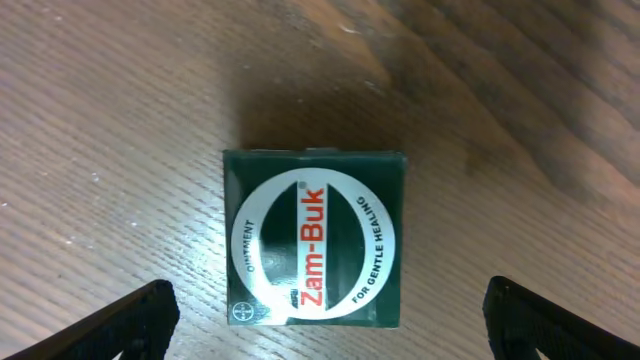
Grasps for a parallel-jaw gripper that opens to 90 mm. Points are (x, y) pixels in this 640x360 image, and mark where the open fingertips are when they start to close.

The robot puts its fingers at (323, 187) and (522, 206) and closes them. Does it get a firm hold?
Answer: No

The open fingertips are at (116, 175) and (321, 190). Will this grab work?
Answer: No

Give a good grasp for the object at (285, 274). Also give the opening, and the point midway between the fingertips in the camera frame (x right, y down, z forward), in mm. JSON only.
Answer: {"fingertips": [[211, 225], [417, 225]], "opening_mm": 83, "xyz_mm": [-3, 18, 131]}

